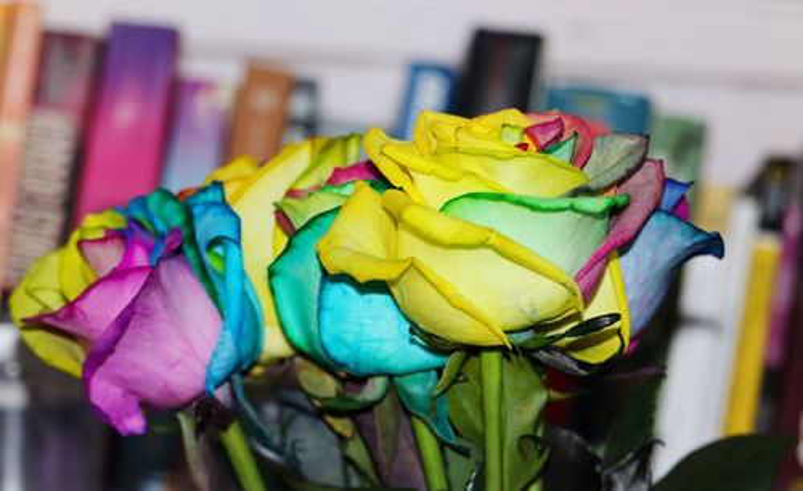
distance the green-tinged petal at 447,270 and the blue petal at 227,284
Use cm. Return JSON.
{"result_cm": 5.3}
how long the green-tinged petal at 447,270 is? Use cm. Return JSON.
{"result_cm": 5.0}
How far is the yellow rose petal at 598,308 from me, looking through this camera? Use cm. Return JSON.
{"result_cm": 44.9}
